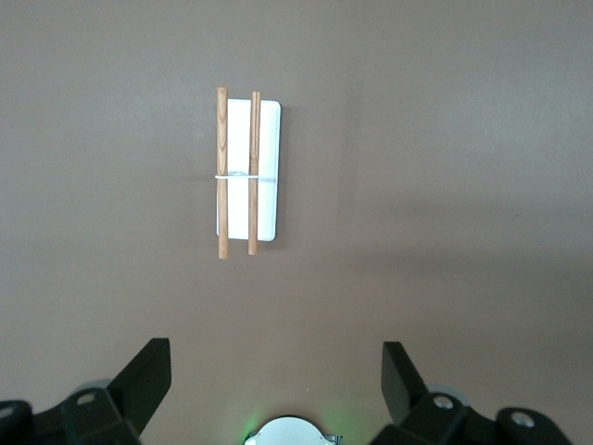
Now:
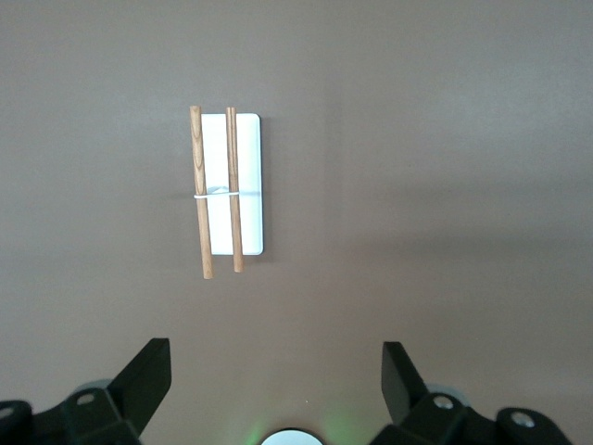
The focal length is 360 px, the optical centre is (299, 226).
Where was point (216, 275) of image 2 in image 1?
[230, 257]
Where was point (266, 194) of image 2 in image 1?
[281, 182]
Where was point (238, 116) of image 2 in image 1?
[262, 101]
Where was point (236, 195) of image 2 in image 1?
[255, 178]
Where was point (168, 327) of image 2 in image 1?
[175, 308]
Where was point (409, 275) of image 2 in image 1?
[416, 270]
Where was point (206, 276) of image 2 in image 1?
[221, 256]
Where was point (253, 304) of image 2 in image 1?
[261, 290]
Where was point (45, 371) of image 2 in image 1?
[51, 345]
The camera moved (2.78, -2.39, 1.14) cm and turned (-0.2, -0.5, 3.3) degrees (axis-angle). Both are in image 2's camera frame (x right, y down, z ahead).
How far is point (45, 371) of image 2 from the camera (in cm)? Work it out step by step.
In image 1: (51, 345)
Lens distortion: small
With the camera's turn undone = (51, 345) rotated by (0.2, 0.5, -3.3) degrees = (63, 357)
Disparity in x = 63 − 45 = 18 px
Pixels from centre = 63 − 299 = -236 px
Depth = (focal length × move right − pixels from centre × move ahead) ÷ disparity = (360 × 2.78 − (-236) × 1.14) ÷ 18 = (1000.8 − (-269.04)) ÷ 18 = 1269.84 ÷ 18 = 70.5 cm
